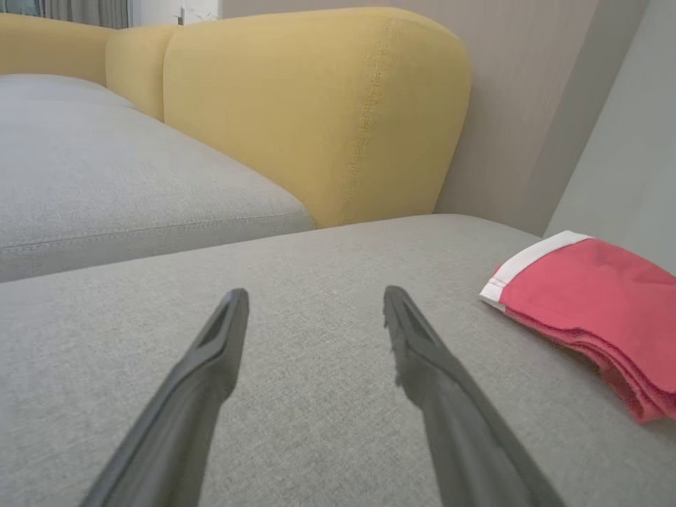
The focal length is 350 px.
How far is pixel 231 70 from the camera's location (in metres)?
0.870

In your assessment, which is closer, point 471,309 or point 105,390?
point 105,390

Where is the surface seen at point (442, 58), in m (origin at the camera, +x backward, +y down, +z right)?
(-0.624, -0.343, 0.183)

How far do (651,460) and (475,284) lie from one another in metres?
0.174

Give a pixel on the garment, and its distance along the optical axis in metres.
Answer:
(624, 324), 0.226 metres

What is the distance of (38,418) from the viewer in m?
0.131

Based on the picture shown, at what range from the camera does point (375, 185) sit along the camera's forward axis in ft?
2.144

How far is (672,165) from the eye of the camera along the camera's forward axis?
0.728m

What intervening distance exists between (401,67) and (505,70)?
0.258 meters

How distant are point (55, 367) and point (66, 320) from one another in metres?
0.043

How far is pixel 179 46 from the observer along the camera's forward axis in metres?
1.139

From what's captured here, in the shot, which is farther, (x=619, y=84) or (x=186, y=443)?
(x=619, y=84)

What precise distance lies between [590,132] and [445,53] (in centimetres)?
43.6

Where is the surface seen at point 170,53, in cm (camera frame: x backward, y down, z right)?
(-121.2, -72.3, -60.5)

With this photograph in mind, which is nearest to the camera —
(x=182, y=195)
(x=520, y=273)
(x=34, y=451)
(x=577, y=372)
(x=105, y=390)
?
(x=34, y=451)

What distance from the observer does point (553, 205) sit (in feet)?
2.843

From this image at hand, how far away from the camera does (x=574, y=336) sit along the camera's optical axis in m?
0.237

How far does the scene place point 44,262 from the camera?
13.67 inches

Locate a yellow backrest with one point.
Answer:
(314,106)
